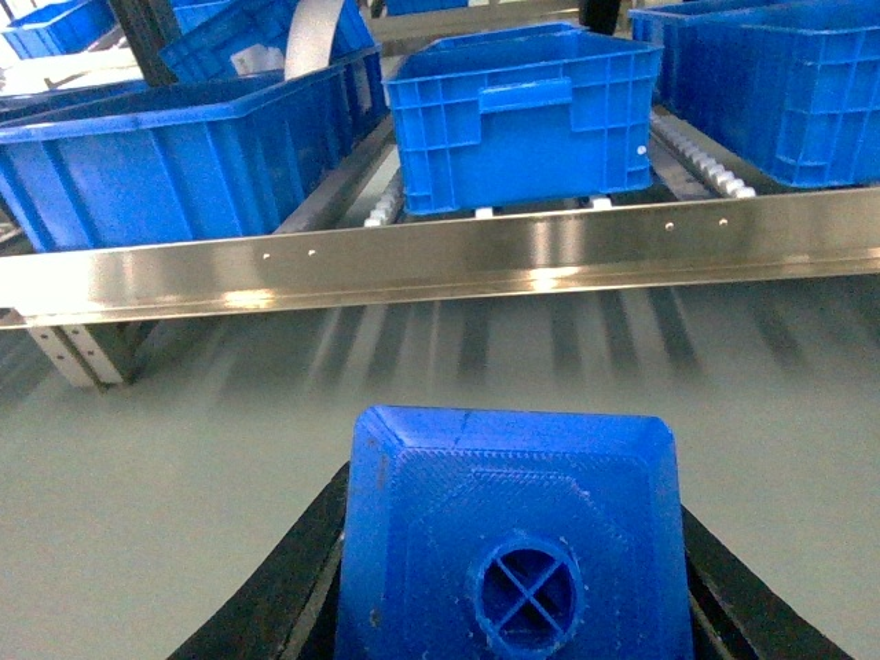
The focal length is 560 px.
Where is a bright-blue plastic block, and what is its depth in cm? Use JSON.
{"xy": [512, 535], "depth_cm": 6.5}
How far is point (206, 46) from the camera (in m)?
1.03
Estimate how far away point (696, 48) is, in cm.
90.4
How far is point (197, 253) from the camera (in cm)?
68.1
